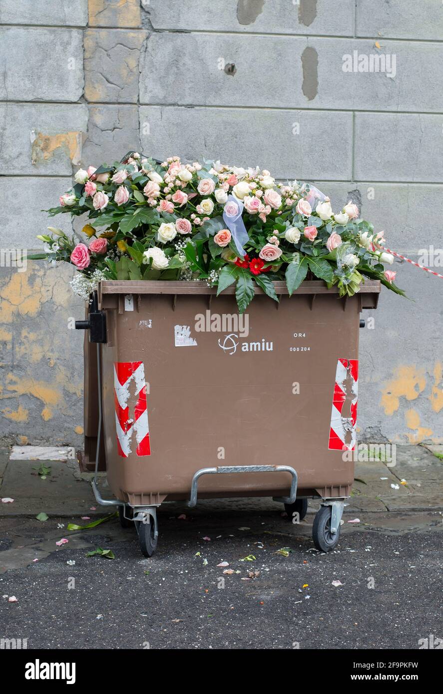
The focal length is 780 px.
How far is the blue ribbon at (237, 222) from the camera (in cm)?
375.4
